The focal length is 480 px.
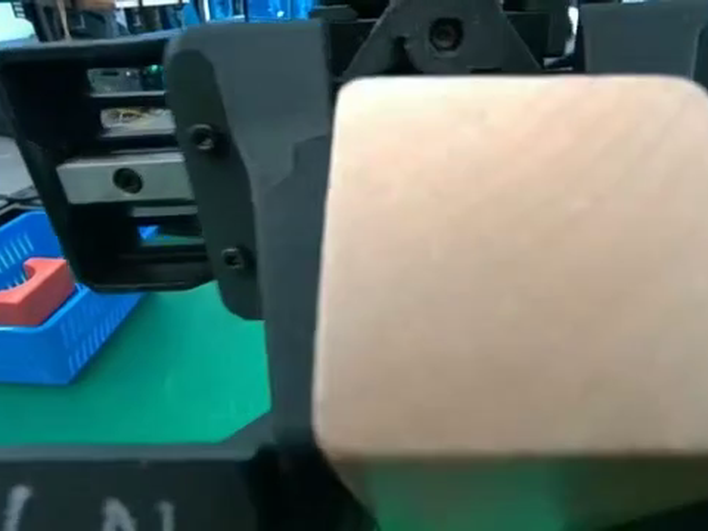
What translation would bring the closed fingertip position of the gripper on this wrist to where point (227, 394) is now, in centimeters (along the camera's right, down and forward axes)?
(-10.1, 6.2, 20.5)

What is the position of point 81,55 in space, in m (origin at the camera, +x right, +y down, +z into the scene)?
(-0.057, -0.044, 0.107)

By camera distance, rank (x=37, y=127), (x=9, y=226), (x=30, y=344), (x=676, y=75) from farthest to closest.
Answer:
(x=9, y=226) → (x=30, y=344) → (x=37, y=127) → (x=676, y=75)

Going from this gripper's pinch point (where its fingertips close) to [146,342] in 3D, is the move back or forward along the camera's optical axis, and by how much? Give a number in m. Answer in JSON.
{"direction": "forward", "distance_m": 0.250}

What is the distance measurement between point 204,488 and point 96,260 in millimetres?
100

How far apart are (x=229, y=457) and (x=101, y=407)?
31.4 centimetres

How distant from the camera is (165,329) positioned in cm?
37.1

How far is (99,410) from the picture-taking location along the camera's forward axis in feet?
0.997

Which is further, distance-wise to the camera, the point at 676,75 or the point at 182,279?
the point at 182,279

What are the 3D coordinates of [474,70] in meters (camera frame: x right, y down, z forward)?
(0.025, -0.041, 0.098)

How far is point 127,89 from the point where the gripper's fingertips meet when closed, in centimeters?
9.8

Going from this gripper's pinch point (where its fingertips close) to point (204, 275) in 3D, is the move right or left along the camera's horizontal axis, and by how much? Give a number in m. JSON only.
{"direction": "left", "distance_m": 0.058}

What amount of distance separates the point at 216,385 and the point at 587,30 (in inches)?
11.74

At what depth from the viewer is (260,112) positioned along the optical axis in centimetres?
8.1

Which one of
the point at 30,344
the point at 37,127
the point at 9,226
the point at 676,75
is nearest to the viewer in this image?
the point at 676,75

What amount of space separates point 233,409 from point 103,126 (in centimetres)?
22.1

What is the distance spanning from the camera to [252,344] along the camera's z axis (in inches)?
13.93

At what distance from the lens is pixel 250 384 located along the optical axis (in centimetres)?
32.0

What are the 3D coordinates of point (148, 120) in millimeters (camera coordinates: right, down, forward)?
(-49, -35, 121)

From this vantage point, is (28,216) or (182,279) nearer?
(182,279)

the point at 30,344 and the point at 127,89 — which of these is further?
the point at 30,344

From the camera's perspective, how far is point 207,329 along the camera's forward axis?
37.0cm

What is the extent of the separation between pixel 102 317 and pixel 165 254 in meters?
0.249

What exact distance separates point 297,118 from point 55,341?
0.281m

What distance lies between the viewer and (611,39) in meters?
0.077

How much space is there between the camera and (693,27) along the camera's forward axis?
76 millimetres

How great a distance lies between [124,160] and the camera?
0.369ft
